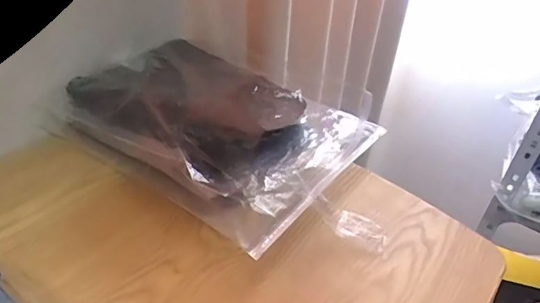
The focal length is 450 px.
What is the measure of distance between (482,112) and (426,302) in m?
0.626

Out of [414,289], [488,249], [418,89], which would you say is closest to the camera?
[414,289]

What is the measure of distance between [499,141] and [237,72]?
26.65 inches

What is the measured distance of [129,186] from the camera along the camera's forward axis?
536 mm

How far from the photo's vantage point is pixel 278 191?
20.30 inches

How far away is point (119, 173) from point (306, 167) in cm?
22.5

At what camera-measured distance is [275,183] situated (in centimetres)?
50.4

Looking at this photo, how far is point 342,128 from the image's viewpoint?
0.621 metres

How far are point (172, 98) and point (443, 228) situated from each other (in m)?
0.369

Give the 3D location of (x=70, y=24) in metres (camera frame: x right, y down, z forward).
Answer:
(-0.292, -0.186, 0.656)

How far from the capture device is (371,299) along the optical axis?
46.4 cm

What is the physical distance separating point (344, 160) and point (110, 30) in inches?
16.46

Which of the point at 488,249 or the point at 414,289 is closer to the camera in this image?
the point at 414,289

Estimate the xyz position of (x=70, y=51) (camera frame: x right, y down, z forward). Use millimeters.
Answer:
(-295, -148, 664)

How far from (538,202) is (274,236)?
1.839ft

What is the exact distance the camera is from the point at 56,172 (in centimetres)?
54.3

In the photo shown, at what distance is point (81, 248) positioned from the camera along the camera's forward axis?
504 millimetres

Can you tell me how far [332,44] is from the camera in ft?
2.838

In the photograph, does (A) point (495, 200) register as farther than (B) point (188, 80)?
Yes

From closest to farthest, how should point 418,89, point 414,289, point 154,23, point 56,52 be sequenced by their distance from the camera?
point 414,289, point 56,52, point 154,23, point 418,89

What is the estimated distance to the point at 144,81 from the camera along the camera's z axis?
1.871ft

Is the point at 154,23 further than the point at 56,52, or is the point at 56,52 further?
the point at 154,23

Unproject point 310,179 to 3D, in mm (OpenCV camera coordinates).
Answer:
(48, 34, 534)
